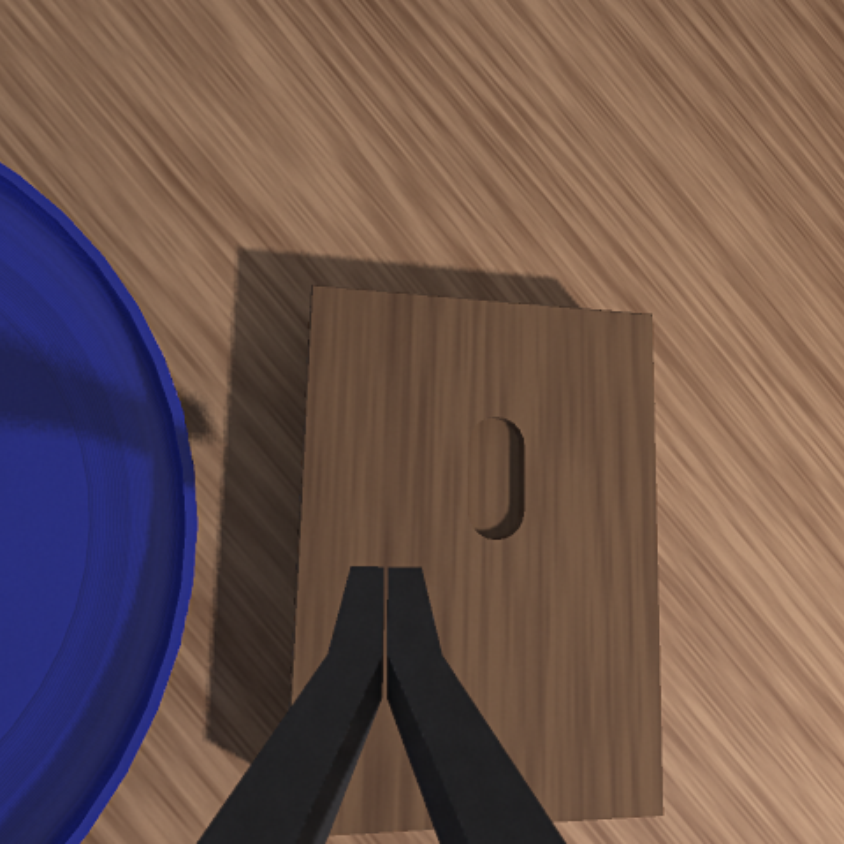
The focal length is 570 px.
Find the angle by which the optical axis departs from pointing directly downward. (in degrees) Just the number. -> 14
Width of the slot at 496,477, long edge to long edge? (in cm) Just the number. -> 1.7
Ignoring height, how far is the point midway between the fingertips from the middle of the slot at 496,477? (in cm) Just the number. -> 4.3
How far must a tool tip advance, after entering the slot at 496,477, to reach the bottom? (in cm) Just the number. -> 0.4
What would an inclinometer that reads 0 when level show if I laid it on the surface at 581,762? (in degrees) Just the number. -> 0
